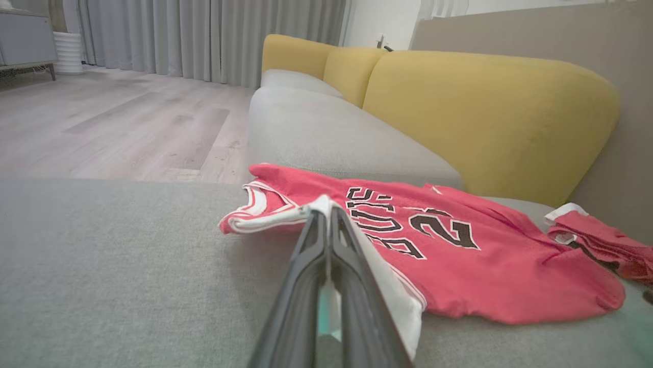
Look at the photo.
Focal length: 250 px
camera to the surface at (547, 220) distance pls 390 millimetres
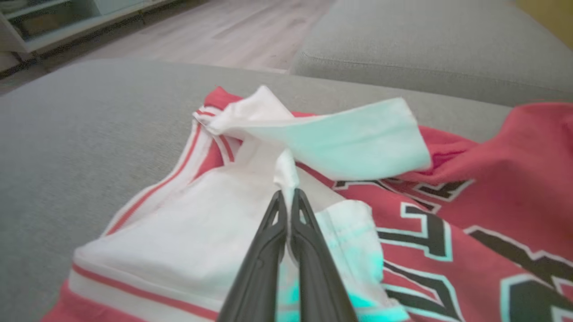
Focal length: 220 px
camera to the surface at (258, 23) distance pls 1690 millimetres
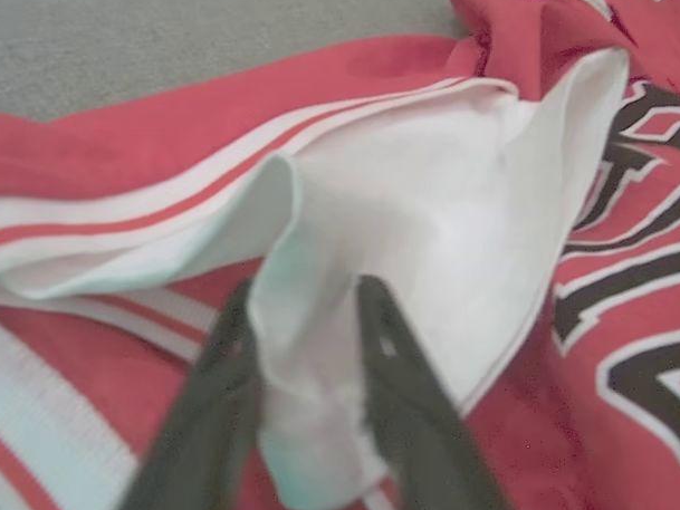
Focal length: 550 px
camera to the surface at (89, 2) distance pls 201 millimetres
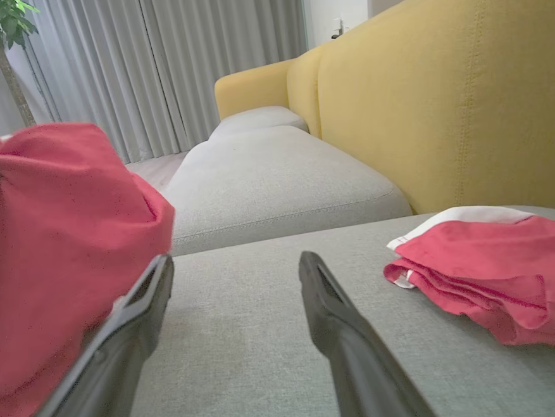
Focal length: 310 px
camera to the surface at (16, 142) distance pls 201 millimetres
